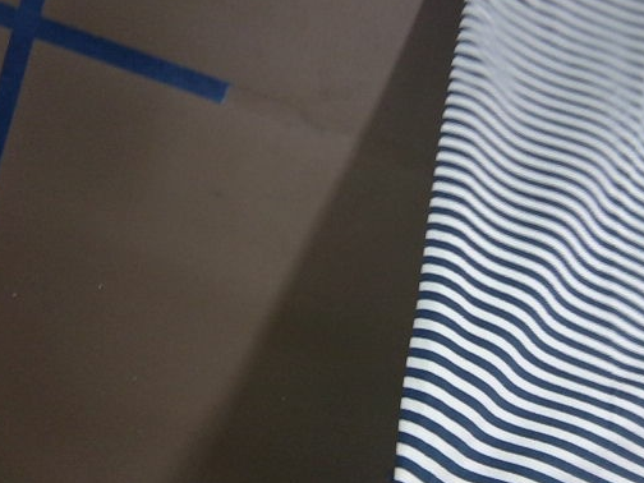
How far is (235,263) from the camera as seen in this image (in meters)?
0.289

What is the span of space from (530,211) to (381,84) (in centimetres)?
9.3

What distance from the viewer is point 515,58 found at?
0.268 m

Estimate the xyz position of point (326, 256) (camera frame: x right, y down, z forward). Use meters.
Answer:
(0.002, 0.007, 0.289)

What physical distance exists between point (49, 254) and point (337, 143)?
0.146 meters

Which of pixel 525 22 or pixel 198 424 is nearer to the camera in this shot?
pixel 525 22

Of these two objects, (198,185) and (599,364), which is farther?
(198,185)

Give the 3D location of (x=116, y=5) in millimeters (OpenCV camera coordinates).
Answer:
(-94, -108, 280)

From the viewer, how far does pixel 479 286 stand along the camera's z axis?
0.232 meters

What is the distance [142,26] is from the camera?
281mm

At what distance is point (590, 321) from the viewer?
0.831 feet

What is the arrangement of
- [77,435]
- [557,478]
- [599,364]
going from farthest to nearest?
[77,435]
[599,364]
[557,478]

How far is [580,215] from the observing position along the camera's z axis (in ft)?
0.843

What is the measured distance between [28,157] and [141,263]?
0.230 ft

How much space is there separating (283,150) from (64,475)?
0.630 feet

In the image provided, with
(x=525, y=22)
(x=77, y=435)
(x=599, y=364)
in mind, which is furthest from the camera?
(x=77, y=435)

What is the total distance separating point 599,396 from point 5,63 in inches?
11.95

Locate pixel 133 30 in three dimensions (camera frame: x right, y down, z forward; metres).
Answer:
(-0.087, -0.097, 0.281)

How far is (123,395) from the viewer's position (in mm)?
293

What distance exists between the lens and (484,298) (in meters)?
0.232

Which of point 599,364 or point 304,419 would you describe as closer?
point 599,364

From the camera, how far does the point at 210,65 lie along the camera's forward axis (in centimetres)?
28.3

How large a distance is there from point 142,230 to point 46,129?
63 mm
